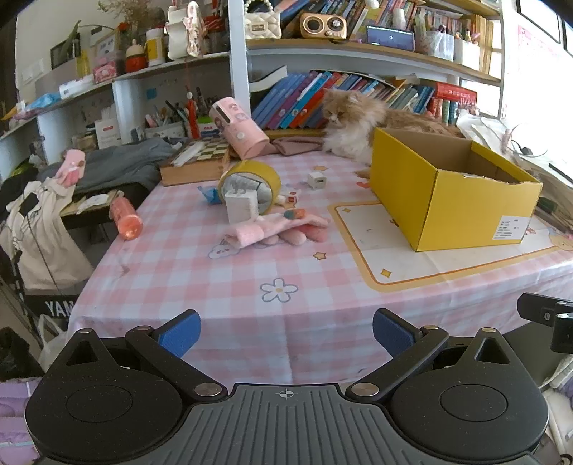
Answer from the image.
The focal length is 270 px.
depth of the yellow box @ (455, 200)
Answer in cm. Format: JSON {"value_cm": 27.8}
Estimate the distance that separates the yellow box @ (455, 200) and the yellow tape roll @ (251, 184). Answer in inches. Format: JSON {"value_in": 10.8}
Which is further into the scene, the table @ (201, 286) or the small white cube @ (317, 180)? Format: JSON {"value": "small white cube"}
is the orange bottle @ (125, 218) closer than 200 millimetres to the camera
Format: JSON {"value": false}
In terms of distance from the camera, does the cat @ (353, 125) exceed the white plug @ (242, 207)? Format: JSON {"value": true}
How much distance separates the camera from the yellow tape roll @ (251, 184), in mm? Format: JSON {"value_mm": 372}
